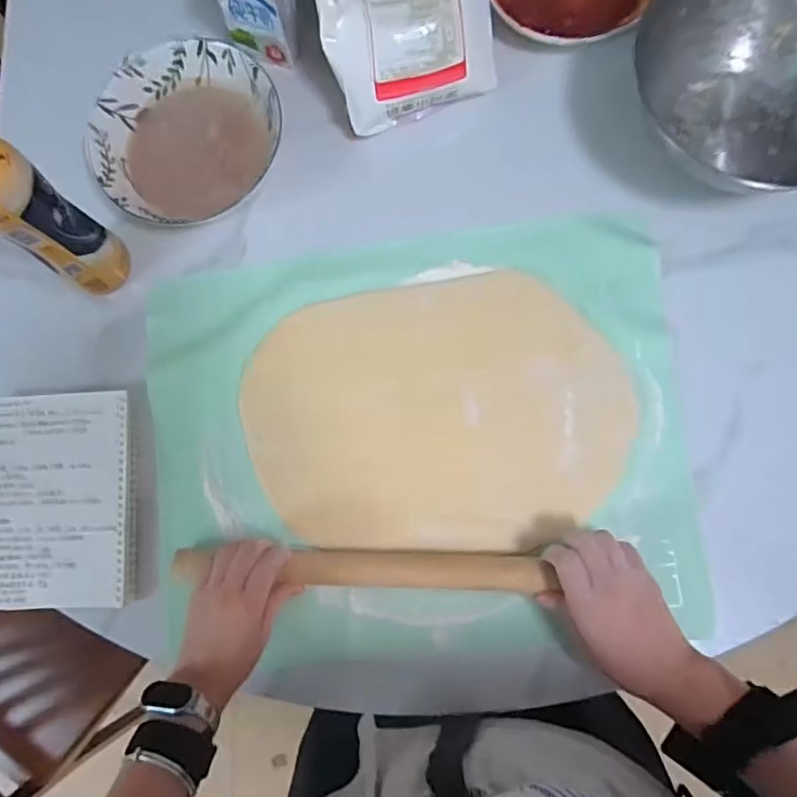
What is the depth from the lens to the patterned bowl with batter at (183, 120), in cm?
55.9
